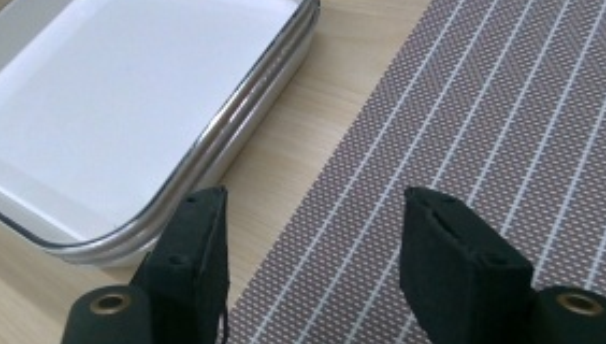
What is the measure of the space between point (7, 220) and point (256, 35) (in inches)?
4.97

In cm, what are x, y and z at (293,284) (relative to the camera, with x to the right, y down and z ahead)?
(-0.3, 3.6, 15.0)

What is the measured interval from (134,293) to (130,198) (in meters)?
0.113

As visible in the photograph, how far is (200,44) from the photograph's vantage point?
8.53 inches

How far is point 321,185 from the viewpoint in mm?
168

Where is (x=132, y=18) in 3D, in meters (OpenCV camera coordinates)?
(-0.088, -0.079, 0.239)

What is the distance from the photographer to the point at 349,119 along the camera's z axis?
0.602 feet

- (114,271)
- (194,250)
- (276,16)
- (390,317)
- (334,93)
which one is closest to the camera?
(194,250)

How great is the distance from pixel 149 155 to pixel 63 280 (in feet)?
0.188

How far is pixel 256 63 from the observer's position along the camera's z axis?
16.4 cm

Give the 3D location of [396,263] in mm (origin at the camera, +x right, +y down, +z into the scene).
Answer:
(29, 29, 148)

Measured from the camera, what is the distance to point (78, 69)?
225mm

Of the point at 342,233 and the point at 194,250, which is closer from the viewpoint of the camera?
the point at 194,250

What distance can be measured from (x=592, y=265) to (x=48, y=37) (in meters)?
0.258

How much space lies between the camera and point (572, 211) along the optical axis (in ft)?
0.484

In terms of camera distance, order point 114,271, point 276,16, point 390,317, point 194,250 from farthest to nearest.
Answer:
point 276,16 > point 114,271 > point 390,317 > point 194,250

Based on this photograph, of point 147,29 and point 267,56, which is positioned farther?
point 147,29

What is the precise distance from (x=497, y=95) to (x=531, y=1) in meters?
0.053

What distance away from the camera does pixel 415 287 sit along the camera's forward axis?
0.270 feet

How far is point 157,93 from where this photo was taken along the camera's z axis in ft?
0.674

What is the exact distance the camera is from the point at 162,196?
0.459 feet

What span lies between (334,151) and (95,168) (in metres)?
0.098
